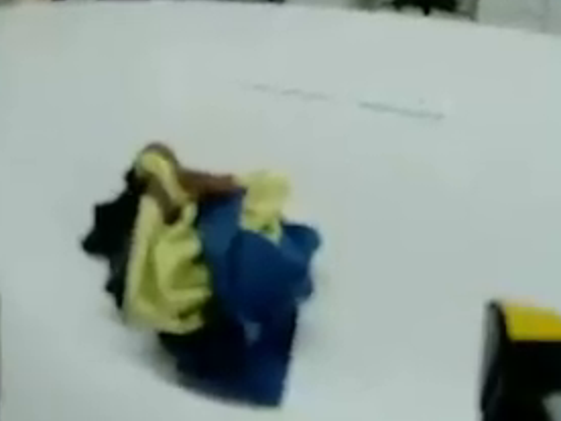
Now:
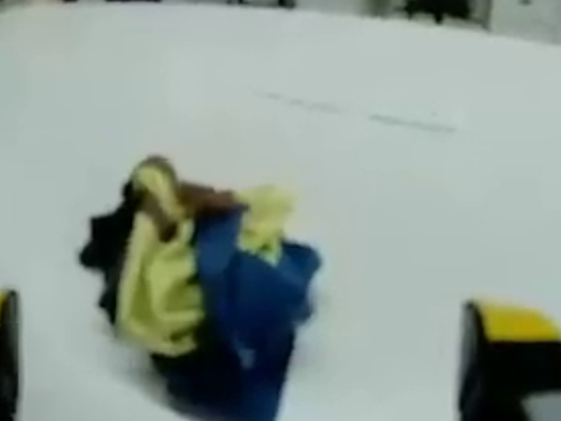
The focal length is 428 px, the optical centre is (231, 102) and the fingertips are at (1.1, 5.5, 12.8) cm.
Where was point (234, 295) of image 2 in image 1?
[236, 276]
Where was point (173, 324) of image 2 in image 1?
[180, 302]
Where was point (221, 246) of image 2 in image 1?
[225, 226]
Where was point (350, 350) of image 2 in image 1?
[353, 327]
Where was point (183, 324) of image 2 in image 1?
[190, 302]
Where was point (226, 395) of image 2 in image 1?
[232, 369]
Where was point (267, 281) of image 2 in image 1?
[269, 260]
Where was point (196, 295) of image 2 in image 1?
[202, 274]
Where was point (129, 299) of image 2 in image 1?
[136, 280]
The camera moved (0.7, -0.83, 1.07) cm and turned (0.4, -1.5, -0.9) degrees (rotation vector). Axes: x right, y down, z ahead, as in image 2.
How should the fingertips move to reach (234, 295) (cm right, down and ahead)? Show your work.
Same point in image 1: (236, 276)
Lens distortion: too large to triangulate
Depth by eye: about 22.8 cm
Right of the camera: about 0.2 cm
Down from the camera: about 11.1 cm
From the fingertips = (right, down, depth) - fingertips = (0.2, 11.1, 22.8) - (1.1, 5.5, 12.8) = (-0.9, 5.6, 10.0) cm
Between the fingers? no
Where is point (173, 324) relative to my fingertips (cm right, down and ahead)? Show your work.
Same point in image 1: (180, 302)
Lens distortion: too large to triangulate
Depth by eye: about 22.1 cm
Right of the camera: about -3.3 cm
Down from the camera: about 12.8 cm
From the fingertips = (right, down, depth) - fingertips = (-3.3, 12.8, 22.1) - (1.1, 5.5, 12.8) = (-4.4, 7.3, 9.3) cm
Between the fingers? no
